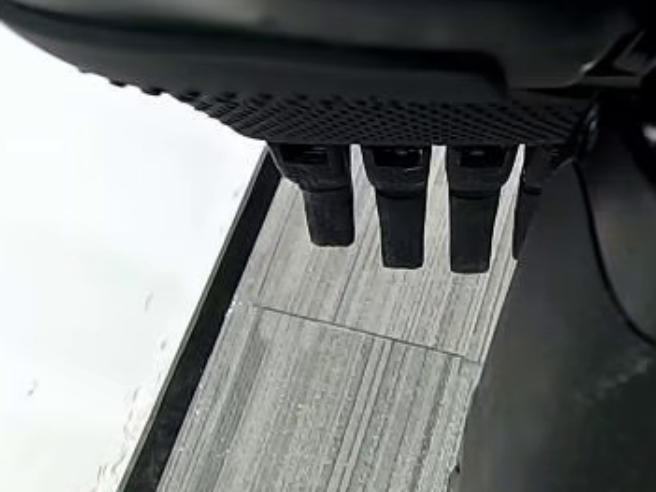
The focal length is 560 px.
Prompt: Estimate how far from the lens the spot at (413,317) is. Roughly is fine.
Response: 67 centimeters

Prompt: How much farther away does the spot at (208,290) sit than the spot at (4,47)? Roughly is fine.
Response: 21 centimeters

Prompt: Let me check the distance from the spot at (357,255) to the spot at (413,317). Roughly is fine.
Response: 12 centimeters

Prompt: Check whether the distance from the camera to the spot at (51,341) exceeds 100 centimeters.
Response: no

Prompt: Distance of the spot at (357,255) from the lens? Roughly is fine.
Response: 74 centimeters

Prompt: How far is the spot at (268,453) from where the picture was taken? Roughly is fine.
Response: 71 centimeters

